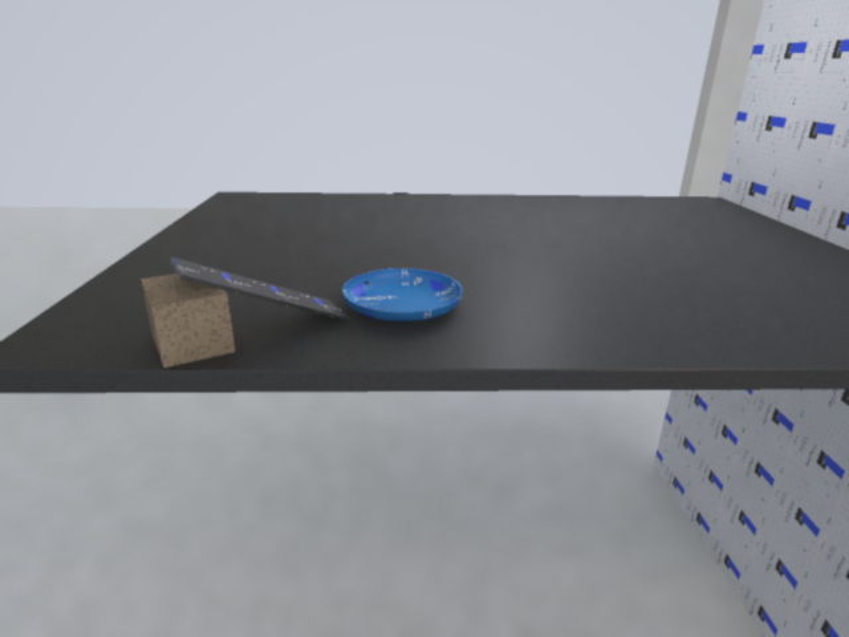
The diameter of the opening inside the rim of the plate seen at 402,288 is 169 millimeters.
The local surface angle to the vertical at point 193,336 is 0°.
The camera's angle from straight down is 65°.
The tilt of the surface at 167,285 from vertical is 90°.
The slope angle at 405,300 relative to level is 0°.
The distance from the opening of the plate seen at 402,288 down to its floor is 20 millimeters.
